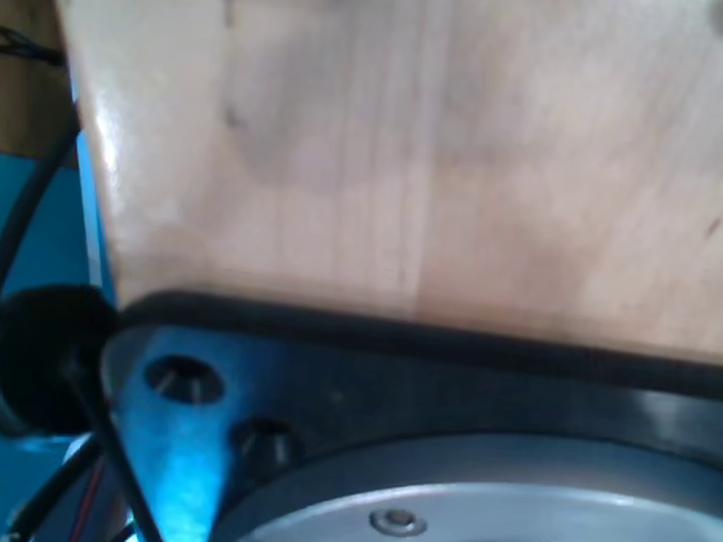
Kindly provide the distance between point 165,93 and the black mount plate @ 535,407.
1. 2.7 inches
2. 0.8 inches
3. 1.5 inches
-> 1.
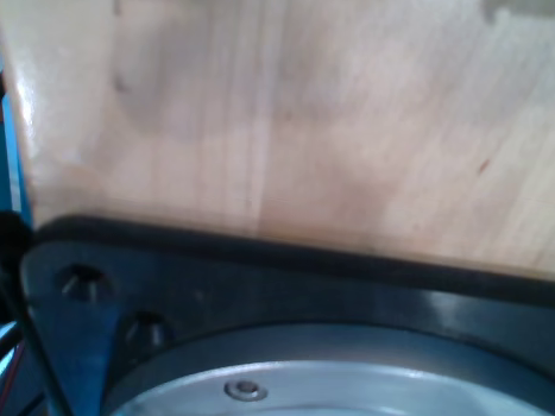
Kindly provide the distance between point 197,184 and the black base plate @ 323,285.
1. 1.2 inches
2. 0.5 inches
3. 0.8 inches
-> 1.
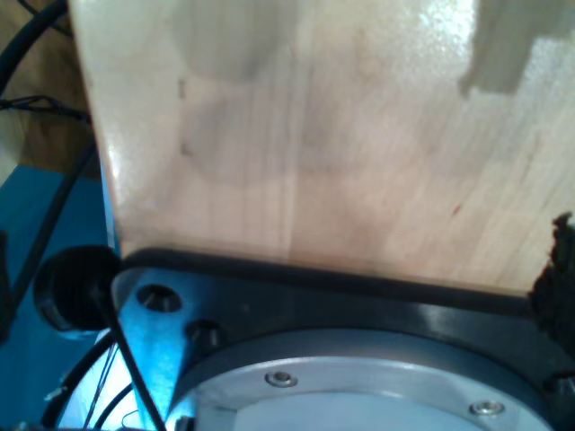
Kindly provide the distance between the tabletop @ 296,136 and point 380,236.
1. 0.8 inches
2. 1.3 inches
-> 2.
